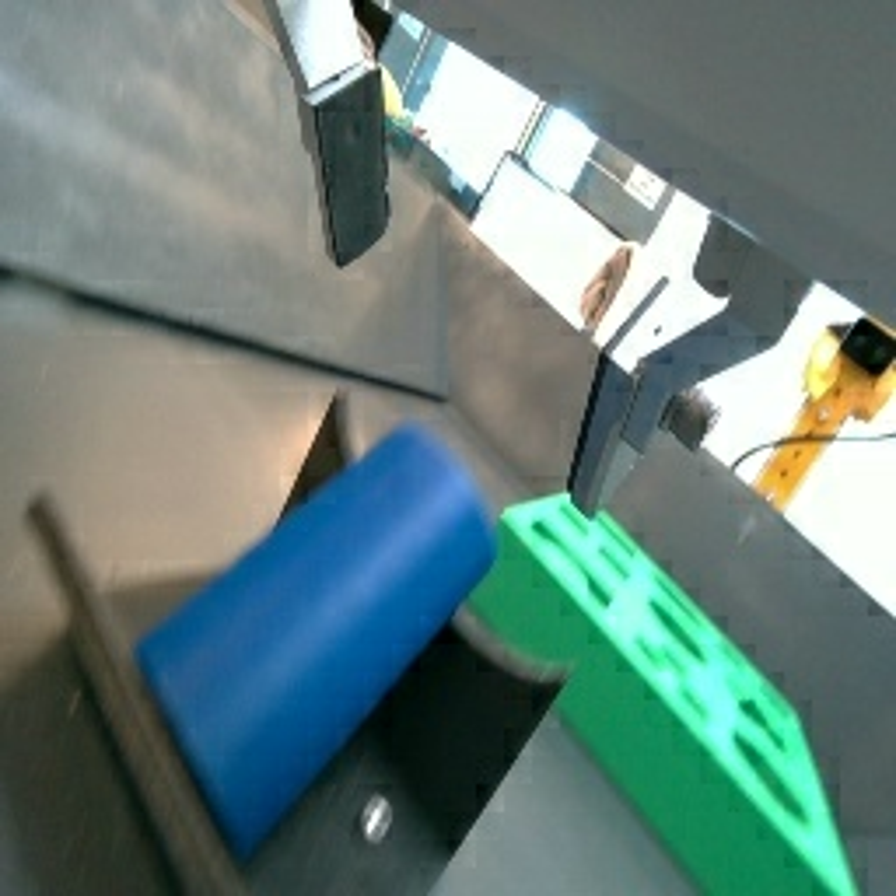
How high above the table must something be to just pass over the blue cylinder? 3.5 in
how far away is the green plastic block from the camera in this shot 11.7 in
